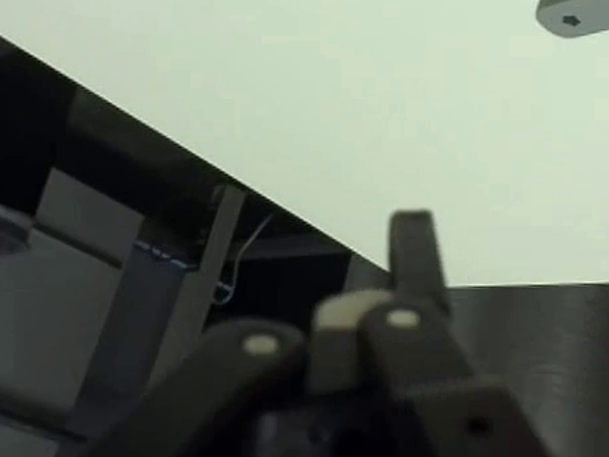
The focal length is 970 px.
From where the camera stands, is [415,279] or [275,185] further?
[275,185]

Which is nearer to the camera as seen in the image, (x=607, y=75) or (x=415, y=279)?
(x=415, y=279)

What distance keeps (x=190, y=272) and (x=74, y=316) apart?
35.1 cm

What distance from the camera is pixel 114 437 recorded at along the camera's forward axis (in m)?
0.105

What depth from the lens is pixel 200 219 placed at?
290.7 centimetres

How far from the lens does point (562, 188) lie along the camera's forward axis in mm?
705

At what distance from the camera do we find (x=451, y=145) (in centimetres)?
68.9

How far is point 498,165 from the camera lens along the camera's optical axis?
70.0cm

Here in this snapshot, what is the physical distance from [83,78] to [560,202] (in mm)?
378

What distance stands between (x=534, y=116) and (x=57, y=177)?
2.367 meters

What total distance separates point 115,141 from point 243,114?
204.0 centimetres

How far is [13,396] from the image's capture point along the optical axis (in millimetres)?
2741

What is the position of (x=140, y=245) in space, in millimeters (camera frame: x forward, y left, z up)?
(2933, 488, -46)

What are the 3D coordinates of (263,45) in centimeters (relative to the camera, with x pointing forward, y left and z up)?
(62.4, 2.6, 11.9)

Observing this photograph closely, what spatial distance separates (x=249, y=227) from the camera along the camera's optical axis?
8.721ft

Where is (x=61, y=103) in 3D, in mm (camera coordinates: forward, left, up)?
(2628, 654, 339)

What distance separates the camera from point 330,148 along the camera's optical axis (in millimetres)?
751

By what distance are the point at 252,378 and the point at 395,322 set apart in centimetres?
2.2

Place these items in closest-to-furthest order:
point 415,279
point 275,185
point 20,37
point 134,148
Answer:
point 415,279 → point 20,37 → point 275,185 → point 134,148

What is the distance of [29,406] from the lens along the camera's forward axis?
2771mm

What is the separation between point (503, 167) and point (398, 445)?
61.3 centimetres

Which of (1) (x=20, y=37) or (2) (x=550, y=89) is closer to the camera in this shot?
(2) (x=550, y=89)

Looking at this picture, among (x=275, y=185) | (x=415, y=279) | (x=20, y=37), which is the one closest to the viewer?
(x=415, y=279)
